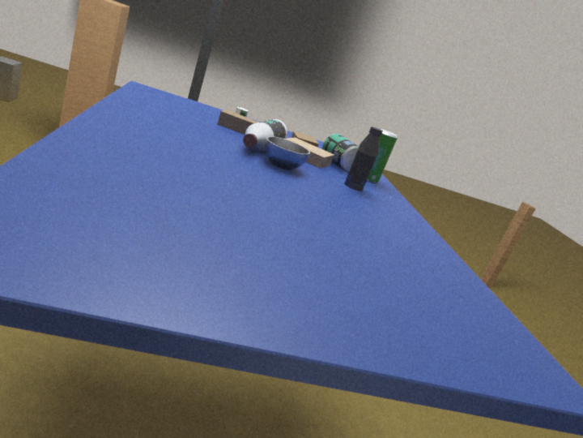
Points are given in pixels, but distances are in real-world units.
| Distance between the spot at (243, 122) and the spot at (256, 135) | 181 mm |
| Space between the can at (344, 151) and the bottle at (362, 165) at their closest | 92 mm |
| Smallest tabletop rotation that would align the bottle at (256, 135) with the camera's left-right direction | 74° |
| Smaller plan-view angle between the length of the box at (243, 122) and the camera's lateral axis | 9° |
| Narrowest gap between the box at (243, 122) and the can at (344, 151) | 175 mm |
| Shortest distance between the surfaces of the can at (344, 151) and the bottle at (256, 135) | 118 mm |
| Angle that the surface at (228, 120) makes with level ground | 90° |
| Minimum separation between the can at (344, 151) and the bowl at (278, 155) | 152 mm |
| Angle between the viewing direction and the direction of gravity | 70° |
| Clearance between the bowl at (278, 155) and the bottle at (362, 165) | 108 mm |
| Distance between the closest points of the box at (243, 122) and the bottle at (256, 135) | 7 mm |
